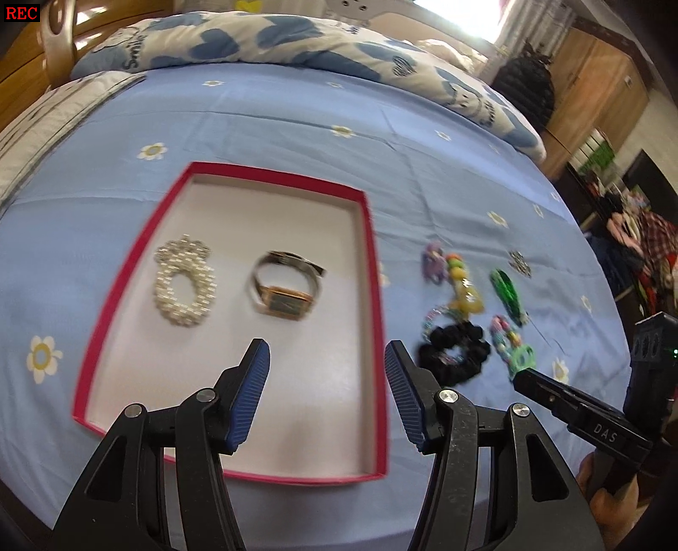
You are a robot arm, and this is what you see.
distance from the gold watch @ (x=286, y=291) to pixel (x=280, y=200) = 13 cm
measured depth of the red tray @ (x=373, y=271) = 23 cm
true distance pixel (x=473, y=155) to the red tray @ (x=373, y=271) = 58 cm
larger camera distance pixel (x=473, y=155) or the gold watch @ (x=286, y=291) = pixel (x=473, y=155)
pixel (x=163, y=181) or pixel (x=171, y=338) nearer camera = pixel (x=171, y=338)
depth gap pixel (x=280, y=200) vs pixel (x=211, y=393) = 21 cm
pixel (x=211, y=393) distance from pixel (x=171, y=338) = 13 cm
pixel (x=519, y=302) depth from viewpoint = 29 cm
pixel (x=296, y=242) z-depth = 26 cm
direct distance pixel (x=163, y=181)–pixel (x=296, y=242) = 19 cm
